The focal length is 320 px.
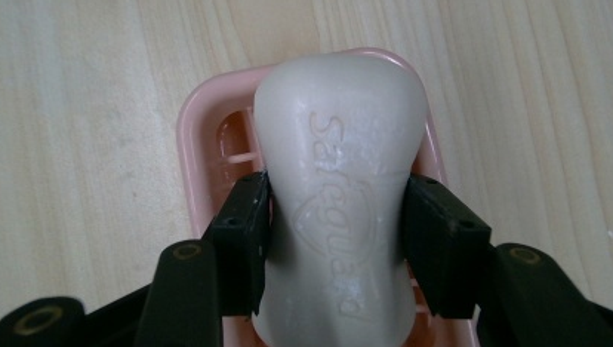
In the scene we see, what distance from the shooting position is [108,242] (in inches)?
5.26

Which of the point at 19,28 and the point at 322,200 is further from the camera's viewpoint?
the point at 19,28

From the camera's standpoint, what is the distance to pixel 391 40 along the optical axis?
142 mm

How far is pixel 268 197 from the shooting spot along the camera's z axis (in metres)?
0.087

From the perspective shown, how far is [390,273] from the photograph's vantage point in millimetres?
77

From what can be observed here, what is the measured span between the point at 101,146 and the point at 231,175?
0.230ft

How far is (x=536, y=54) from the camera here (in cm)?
14.5

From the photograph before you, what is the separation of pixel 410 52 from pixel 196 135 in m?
0.099

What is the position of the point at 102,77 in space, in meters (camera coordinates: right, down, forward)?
(-0.088, -0.041, 0.136)

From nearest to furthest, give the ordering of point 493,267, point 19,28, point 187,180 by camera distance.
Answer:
point 493,267
point 187,180
point 19,28

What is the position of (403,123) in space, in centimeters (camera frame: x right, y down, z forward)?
(2.3, -1.2, 7.7)

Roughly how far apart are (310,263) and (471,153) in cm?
10.3

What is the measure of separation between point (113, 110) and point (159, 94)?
0.021 meters

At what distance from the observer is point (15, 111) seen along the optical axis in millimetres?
135

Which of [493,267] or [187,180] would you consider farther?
[187,180]

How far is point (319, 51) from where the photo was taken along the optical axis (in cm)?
14.0

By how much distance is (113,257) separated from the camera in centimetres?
13.3

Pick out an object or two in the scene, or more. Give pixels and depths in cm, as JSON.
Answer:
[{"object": "pink soap dish", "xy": [191, 128], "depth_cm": 10.3}]
